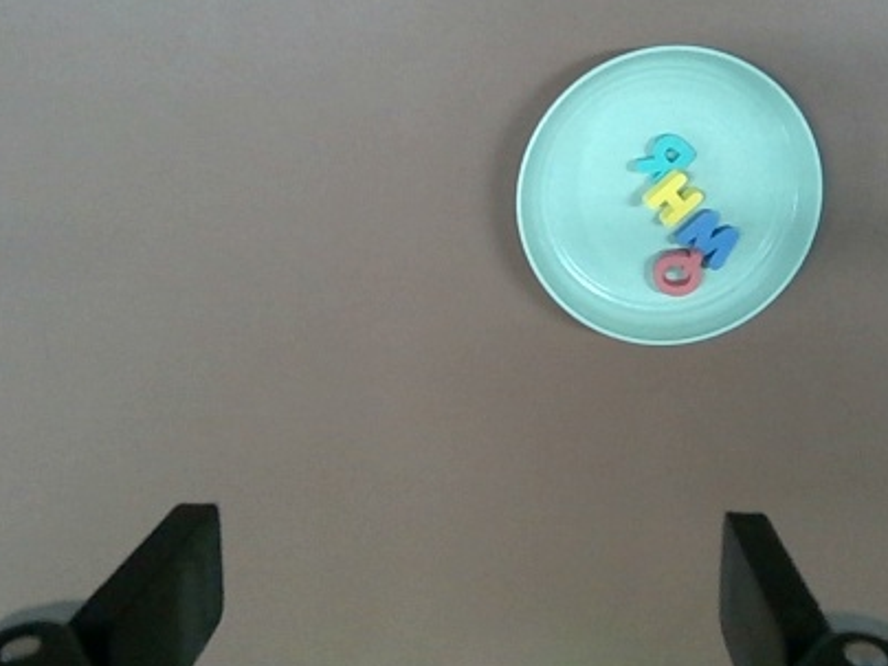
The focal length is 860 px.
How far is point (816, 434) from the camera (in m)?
0.63
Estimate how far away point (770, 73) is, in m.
0.56
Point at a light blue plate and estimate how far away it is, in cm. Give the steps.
Location: (592, 238)
Opposite edges: (517, 195), (820, 195)
Size in pixels = 820 - 517 = 303 px
Physical size: about 19.9 cm
Distance = focal length * physical size / size in pixels = 860 * 19.9 / 303 = 56.5 cm
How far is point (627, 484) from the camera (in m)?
0.64
